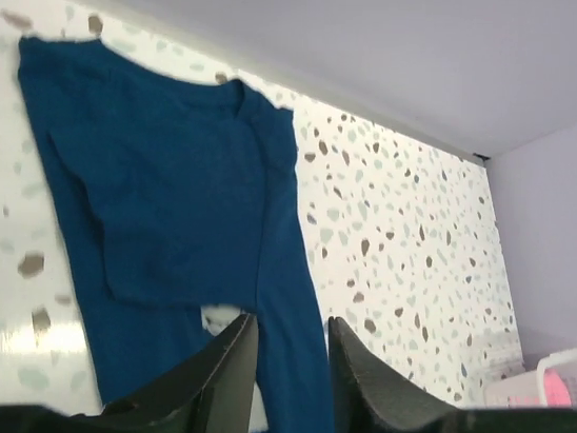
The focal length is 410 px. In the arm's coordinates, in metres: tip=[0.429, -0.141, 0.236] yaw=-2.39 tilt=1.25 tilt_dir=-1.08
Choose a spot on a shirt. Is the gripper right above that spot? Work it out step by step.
Shirt: pixel (171, 200)
Going straight down, the gripper lands at: (121, 358)
Error right in the image: about 0.023 m
Error up in the image: about 0.140 m
Image right, in the arm's axes = (cos(yaw), sin(yaw)) = (cos(-2.39), sin(-2.39)) = (-0.731, -0.683)
Image up, in the arm's axes = (-sin(yaw), cos(yaw)) = (0.683, -0.731)
Move = error right * image right + error up * image up = 0.023 * (-0.731, -0.683) + 0.140 * (0.683, -0.731) = (0.079, -0.118) m
Goal = tip + move = (0.429, -0.141) + (0.079, -0.118) = (0.508, -0.259) m
Distance to move = sqrt(0.079^2 + (-0.118)^2) = 0.142 m
Lined up (within 0.02 m)? 0.142 >= 0.02, so no
